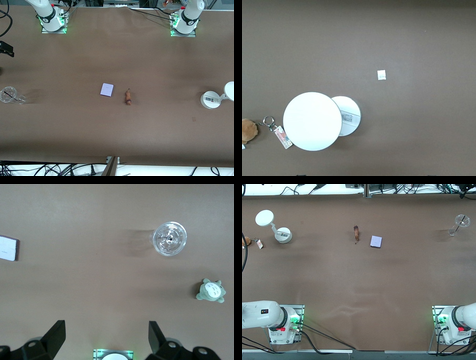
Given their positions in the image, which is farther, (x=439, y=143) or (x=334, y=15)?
(x=334, y=15)

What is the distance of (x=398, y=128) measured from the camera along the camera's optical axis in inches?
24.30

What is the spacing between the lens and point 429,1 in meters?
0.637

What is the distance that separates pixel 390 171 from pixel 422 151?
11.9 centimetres

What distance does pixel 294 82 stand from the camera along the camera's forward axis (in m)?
0.647

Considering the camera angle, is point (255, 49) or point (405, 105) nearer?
point (405, 105)

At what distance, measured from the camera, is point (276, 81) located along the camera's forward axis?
2.135ft

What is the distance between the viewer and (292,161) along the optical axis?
631 mm

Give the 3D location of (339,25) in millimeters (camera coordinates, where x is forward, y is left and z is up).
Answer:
(650, 58, 190)

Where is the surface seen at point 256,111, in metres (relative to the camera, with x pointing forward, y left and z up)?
(0.649, 0.308, -0.071)

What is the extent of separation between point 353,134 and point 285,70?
283mm

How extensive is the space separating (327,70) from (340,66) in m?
0.042

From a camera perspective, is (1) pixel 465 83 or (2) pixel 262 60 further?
(2) pixel 262 60

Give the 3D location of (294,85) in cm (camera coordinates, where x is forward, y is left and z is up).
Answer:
(64.6, 19.5, 0.6)

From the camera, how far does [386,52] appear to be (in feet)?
2.084

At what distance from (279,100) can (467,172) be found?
0.629m

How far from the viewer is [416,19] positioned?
0.636 metres

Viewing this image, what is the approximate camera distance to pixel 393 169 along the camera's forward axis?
609 mm

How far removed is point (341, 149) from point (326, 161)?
0.189 ft

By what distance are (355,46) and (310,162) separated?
38.0 centimetres

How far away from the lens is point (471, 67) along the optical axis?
0.615m
